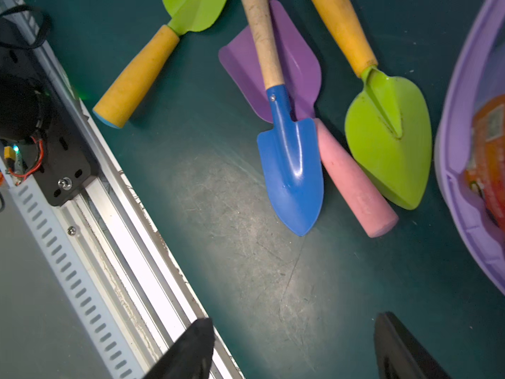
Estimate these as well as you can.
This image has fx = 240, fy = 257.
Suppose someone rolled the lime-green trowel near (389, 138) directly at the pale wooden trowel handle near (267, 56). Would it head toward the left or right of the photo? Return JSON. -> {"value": "left"}
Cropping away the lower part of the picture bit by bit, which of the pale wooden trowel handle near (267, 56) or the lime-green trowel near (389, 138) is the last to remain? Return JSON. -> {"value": "the pale wooden trowel handle"}
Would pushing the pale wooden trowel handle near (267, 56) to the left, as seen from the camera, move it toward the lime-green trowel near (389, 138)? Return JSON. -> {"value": "no"}
